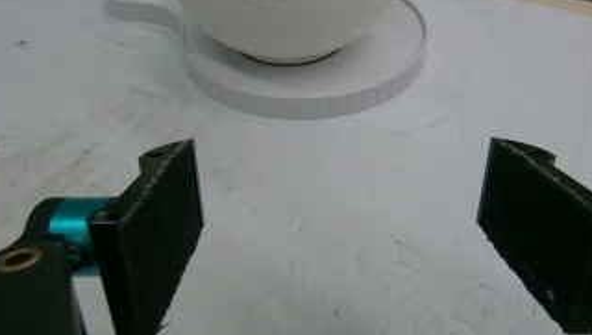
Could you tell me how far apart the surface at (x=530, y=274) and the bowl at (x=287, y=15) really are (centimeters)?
about 15.6 cm

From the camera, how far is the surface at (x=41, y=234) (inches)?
about 3.1 in

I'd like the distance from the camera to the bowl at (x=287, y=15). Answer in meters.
about 0.197 m

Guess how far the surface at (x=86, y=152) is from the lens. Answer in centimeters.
about 22.1 cm

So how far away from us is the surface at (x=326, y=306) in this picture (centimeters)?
about 15.5 cm

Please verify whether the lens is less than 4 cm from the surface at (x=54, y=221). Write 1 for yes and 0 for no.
0

